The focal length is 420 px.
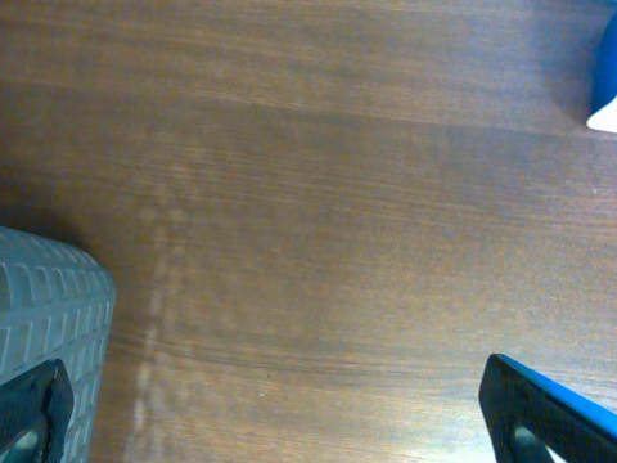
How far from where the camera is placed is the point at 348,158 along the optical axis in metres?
0.438

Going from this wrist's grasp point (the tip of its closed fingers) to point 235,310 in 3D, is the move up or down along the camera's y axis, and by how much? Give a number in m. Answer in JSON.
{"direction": "down", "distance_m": 0.047}

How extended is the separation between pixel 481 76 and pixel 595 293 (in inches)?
9.87

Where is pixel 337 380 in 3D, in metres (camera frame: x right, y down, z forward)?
(0.028, 0.149, 0.420)

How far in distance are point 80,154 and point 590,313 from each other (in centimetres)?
55.1

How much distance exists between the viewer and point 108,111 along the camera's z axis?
432 millimetres

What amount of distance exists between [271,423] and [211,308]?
0.427ft

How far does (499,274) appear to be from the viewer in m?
0.435

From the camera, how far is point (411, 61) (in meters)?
0.449

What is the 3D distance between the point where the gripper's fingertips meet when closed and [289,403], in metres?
0.350

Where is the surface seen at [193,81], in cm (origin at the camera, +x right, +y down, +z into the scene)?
(-12.3, -16.0, 43.8)

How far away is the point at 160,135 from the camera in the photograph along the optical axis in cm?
43.2

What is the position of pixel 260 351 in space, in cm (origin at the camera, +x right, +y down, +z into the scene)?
(-4.9, 12.1, 41.9)

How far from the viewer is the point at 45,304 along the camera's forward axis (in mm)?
262

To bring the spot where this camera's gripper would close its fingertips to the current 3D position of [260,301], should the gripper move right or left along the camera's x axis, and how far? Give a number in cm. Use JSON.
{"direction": "left", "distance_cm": 4.2}

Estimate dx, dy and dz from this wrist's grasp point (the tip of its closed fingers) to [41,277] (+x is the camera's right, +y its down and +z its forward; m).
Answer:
(-0.170, -0.004, 0.169)

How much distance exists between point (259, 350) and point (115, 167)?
0.243 meters

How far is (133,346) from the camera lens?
1.359 ft

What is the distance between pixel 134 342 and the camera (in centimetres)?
41.5

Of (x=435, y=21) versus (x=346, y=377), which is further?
(x=435, y=21)

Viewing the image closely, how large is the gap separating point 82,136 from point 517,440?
18.39 inches

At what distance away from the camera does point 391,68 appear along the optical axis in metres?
0.448
